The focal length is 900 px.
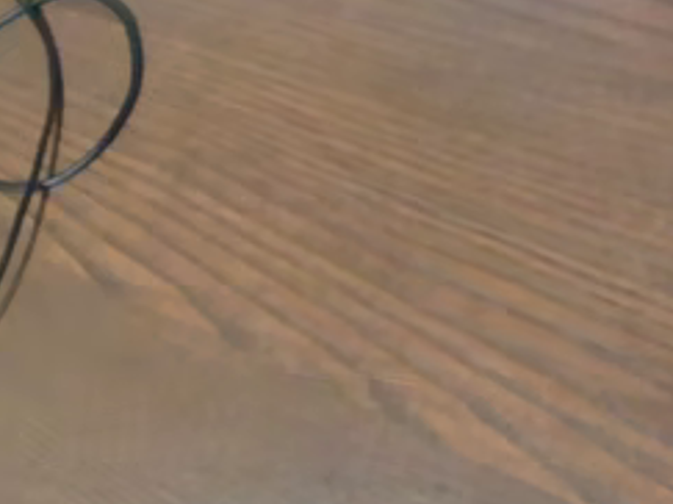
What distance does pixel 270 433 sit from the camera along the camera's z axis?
1.305 feet

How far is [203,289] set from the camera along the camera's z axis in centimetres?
43.7

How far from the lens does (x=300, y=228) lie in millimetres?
432

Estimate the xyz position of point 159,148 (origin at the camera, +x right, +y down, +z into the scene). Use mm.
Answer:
(-95, -55, 479)

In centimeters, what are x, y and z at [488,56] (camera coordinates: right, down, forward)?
(6.8, -8.9, 43.4)

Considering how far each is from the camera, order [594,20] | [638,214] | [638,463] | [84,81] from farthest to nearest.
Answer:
[84,81] → [594,20] → [638,214] → [638,463]

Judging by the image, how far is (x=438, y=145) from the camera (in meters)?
0.424

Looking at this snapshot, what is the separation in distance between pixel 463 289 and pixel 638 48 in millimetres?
128

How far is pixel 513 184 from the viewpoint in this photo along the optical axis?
0.406 m

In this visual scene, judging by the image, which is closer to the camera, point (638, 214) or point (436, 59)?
point (638, 214)

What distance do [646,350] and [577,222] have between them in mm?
61

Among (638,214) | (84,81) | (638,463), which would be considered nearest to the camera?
(638,463)

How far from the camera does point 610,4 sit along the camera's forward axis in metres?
0.423

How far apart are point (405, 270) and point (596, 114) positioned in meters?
0.104

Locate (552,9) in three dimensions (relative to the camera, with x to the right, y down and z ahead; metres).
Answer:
(0.096, -0.109, 0.432)

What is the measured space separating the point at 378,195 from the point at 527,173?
0.067m

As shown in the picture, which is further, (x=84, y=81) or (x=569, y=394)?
(x=84, y=81)

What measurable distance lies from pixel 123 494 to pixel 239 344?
0.295 ft

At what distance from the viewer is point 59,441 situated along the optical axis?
43.2 cm

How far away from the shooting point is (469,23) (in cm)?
44.4

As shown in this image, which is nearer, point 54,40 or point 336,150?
point 336,150

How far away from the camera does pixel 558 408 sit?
1.191 feet

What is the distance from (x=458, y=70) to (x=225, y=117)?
0.120m
